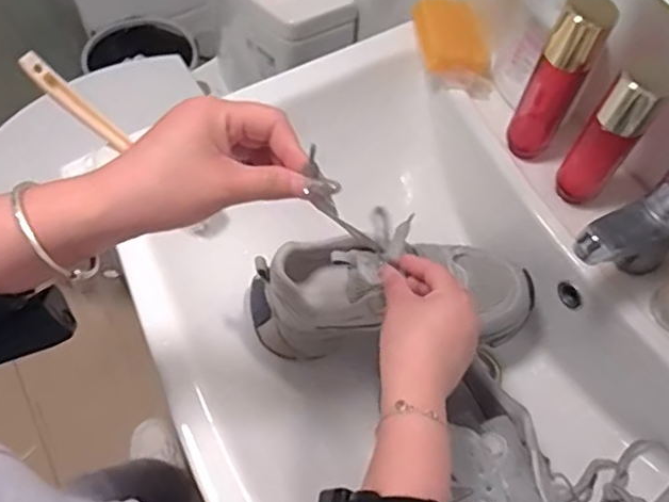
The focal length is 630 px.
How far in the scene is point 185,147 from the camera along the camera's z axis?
340 mm

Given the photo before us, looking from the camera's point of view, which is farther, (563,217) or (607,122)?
(563,217)

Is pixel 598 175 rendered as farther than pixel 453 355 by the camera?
Yes

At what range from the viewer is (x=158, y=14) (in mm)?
1453

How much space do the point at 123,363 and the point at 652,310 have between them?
1.007m

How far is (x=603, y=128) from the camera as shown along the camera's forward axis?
0.535 m

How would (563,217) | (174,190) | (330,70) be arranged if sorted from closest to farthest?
(174,190) → (563,217) → (330,70)

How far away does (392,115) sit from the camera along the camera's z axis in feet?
2.338

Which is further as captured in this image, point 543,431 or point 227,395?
point 543,431

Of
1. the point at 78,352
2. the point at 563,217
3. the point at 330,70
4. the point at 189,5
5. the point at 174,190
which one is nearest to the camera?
the point at 174,190

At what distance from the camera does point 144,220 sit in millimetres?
342

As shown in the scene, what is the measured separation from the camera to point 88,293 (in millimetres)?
1410

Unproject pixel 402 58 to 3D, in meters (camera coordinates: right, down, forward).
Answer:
(0.074, -0.211, 0.686)

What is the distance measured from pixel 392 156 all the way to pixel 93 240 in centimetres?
45.0

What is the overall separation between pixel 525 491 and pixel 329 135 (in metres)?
0.409

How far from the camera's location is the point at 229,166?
0.345m

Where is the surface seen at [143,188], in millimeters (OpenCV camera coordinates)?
(-102, -33, 334)

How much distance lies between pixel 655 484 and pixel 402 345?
1.057 feet

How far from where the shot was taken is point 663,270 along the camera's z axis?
1.873 feet

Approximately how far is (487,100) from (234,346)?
1.236ft

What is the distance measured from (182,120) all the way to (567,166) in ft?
1.283

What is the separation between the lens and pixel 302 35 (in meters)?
0.966

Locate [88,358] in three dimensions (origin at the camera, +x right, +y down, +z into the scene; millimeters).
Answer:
(-489, 214, 1251)
